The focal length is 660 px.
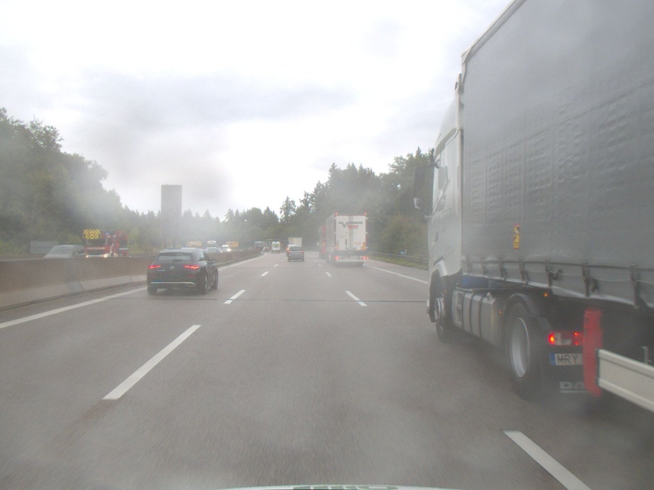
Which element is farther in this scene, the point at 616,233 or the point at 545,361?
the point at 545,361

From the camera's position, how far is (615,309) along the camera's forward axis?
4959 millimetres

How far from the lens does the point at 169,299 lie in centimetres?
1826

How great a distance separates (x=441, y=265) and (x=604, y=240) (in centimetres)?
608

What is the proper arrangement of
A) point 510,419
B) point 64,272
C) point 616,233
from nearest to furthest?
point 616,233 → point 510,419 → point 64,272

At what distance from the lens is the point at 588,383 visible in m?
5.45

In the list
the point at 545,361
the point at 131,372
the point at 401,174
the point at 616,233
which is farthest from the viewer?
the point at 401,174

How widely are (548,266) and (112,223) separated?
2447 inches

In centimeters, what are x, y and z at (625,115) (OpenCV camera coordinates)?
(216, -89, 482)

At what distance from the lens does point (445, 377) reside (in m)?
7.84

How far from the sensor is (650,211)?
449cm

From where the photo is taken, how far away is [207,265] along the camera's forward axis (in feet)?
60.8

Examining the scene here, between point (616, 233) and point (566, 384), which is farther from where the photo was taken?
point (566, 384)

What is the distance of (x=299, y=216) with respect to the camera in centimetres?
5047

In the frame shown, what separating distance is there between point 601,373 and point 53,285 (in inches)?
589

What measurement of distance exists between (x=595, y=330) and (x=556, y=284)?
47 cm

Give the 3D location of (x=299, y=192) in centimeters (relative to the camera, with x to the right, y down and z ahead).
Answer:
(-215, -386, 5043)

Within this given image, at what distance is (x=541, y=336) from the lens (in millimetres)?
5434

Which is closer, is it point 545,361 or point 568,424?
point 568,424

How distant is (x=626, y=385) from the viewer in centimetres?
517

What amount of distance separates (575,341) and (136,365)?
5.34 m

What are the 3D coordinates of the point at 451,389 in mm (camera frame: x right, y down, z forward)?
(1345, 1492, 7189)

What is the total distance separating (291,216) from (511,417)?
4503 centimetres
